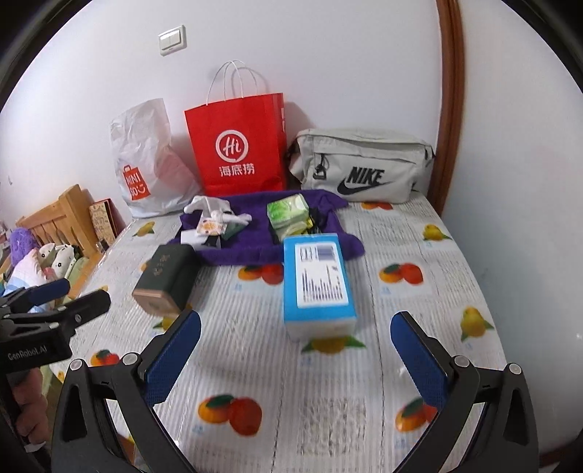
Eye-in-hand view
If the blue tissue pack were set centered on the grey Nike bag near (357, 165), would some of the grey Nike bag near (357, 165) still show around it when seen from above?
yes
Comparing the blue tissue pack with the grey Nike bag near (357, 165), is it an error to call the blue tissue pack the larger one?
yes
